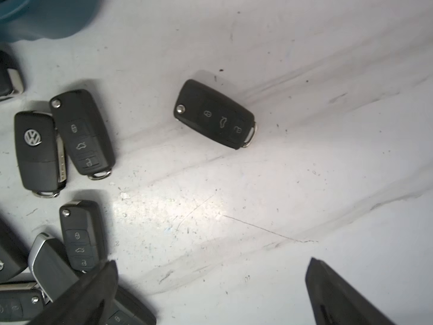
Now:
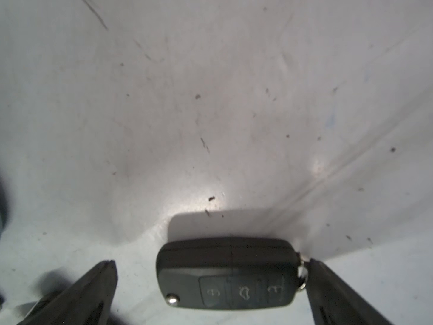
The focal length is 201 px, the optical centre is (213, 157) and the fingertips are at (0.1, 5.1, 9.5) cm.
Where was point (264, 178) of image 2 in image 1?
[251, 70]
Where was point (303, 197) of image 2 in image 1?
[265, 90]
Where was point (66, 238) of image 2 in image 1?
[119, 57]
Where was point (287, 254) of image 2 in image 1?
[250, 113]
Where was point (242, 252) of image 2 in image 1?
[229, 101]
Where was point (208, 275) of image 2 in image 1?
[209, 100]
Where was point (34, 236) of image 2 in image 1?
[96, 46]
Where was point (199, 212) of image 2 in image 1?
[212, 75]
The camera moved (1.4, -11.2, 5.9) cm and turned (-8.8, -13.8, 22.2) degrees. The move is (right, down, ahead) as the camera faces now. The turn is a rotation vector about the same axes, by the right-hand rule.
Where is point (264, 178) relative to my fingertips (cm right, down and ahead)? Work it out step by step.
In image 1: (251, 70)
Lens distortion: small
Without the rotation = (251, 70) rotated by (8.8, 13.8, -22.2) degrees = (260, 5)
Shift in y = 5 − 178 = -173 px
Pixels from centre = 5 − 157 = -152 px
Depth = (focal length × move down − pixels from centre × move ahead) / shift = (201 × (-11.2) − (-152) × 5.9) / (-173) = (-2251.2 − (-896.8)) / (-173) = -1354.4 / (-173) = 7.8 cm
Right of the camera = (x − centre x) × depth / focal length = (264 − 213) × 7.8 / 201 = 2.0 cm
Down from the camera = (y − centre y) × depth / focal length = (178 − 157) × 7.8 / 201 = 0.8 cm
From the fingertips = (right, down, depth) − fingertips = (2.0, 0.8, 7.8) − (0.1, 5.1, 9.5) = (1.9, -4.3, -1.7) cm
Between the fingers? no
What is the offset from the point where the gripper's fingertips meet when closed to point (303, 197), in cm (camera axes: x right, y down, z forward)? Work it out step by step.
In image 1: (265, 90)
Lens distortion: small
Without the rotation = (265, 90) rotated by (8.8, 13.8, -22.2) degrees = (284, 19)
Shift in y = 19 − 197 = -178 px
Pixels from centre = 19 − 157 = -138 px
Depth = (focal length × move down − pixels from centre × move ahead) / shift = (201 × (-11.2) − (-138) × 5.9) / (-178) = (-2251.2 − (-814.2)) / (-178) = -1437 / (-178) = 8.1 cm
Right of the camera = (x − centre x) × depth / focal length = (303 − 213) × 8.1 / 201 = 3.6 cm
Down from the camera = (y − centre y) × depth / focal length = (197 − 157) × 8.1 / 201 = 1.6 cm
From the fingertips = (right, down, depth) − fingertips = (3.6, 1.6, 8.1) − (0.1, 5.1, 9.5) = (3.5, -3.5, -1.4) cm
Between the fingers? no
